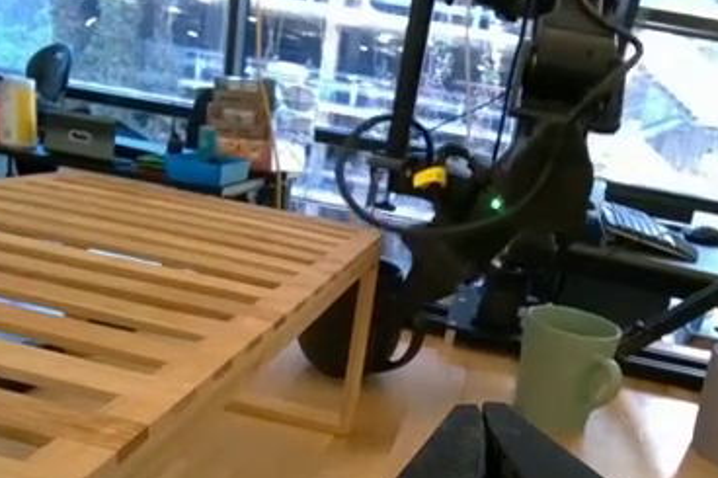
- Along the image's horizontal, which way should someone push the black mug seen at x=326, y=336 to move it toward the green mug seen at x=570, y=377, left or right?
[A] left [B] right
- B
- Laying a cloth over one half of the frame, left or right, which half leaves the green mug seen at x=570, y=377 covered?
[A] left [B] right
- B
